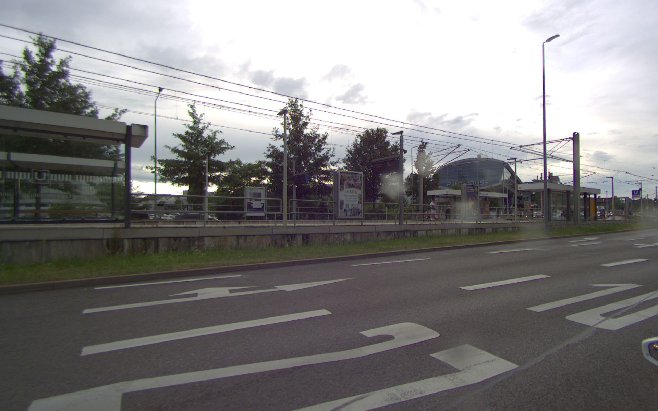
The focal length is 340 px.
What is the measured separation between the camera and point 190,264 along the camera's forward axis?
795cm

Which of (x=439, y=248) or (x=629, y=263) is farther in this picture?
(x=439, y=248)

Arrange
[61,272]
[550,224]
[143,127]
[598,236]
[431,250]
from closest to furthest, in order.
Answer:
[61,272] < [143,127] < [431,250] < [598,236] < [550,224]

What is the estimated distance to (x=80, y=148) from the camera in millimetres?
25377

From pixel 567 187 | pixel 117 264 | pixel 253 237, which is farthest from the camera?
pixel 567 187

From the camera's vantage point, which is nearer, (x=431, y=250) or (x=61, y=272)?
(x=61, y=272)

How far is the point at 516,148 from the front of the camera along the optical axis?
2888 cm

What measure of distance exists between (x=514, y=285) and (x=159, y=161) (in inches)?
1211

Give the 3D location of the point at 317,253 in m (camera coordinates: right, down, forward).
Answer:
(-0.43, 1.31, 9.97)

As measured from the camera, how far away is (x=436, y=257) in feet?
33.9

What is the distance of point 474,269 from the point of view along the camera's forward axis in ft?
27.7

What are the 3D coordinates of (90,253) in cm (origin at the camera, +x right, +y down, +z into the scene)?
(-607, 111, 850)

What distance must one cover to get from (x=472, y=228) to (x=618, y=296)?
13.0 metres

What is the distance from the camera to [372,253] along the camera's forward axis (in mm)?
10811

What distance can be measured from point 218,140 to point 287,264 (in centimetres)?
2751

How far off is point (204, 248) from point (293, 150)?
29.1 metres

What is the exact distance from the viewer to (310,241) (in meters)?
12.1

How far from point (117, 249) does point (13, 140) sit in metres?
23.7

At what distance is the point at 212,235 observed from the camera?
10.4 meters

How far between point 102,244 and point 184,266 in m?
2.77

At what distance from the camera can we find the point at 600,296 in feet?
19.7

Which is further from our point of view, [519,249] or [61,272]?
[519,249]

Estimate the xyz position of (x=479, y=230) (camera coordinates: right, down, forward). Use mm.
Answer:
(8356, 1240, 19050)
